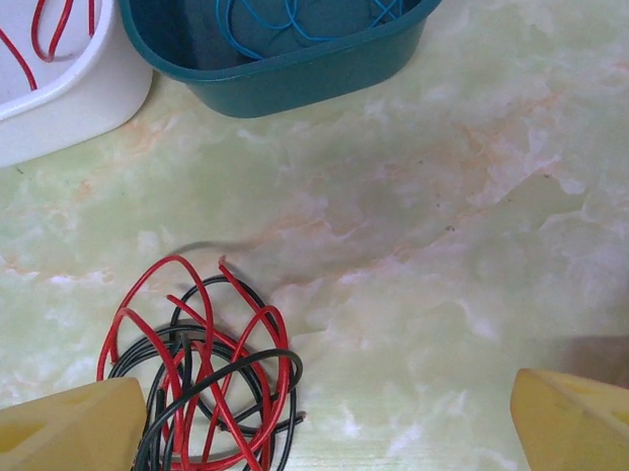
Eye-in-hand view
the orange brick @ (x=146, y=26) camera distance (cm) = Not in frame.
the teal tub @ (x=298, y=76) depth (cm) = 19.5
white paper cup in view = No.
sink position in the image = Not in the image.
